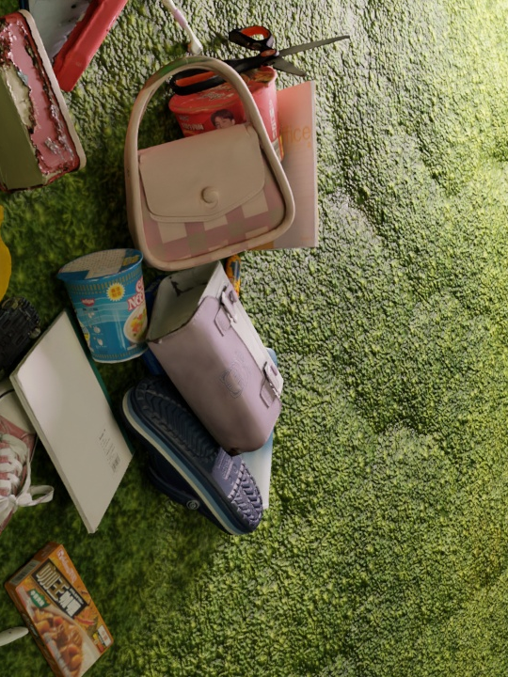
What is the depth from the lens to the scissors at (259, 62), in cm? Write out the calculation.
Edges: (173, 89), (349, 36)
Physical span parallel to the image plane: about 22.9 cm
Span in the image = sqrt((349 - 173)^2 + (89 - 36)^2) = 184 px
Focal length: about 860 px
Distance = focal length * physical span / span in the image = 860 * 22.9 / 184 = 107.0 cm
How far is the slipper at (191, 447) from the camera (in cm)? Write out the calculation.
Edges: (124, 394), (254, 530)
Physical span parallel to the image plane: about 23.4 cm
Span in the image = sqrt((254 - 124)^2 + (530 - 394)^2) = 188 px
Distance = focal length * physical span / span in the image = 860 * 23.4 / 188 = 107.0 cm
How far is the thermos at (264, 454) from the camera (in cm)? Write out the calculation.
Edges: (273, 349), (262, 506)
Physical span parallel to the image plane: about 21.3 cm
Span in the image = sqrt((273 - 262)^2 + (506 - 349)^2) = 157 px
Distance = focal length * physical span / span in the image = 860 * 21.3 / 157 = 116.7 cm
